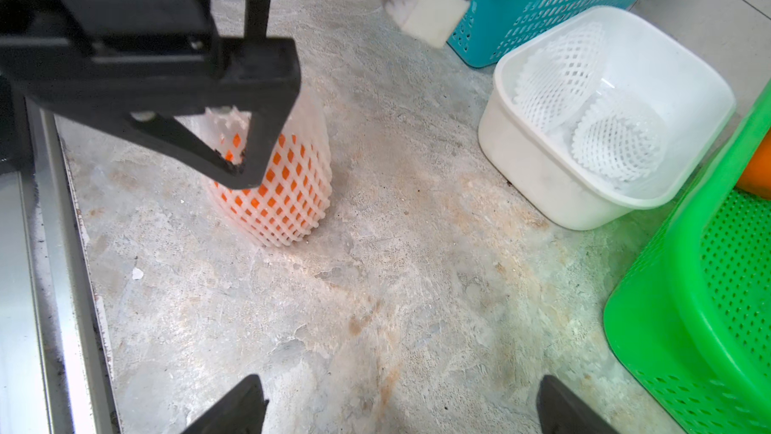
can u tell if the basket @ (x=709, y=314) is left or right of gripper
(A) right (B) left
Answer: (A)
How far should I advance the hand so its fingertips are level with the basket @ (x=709, y=314)?
(A) 4.1 centimetres (B) 2.4 centimetres (C) 6.9 centimetres
Answer: (A)
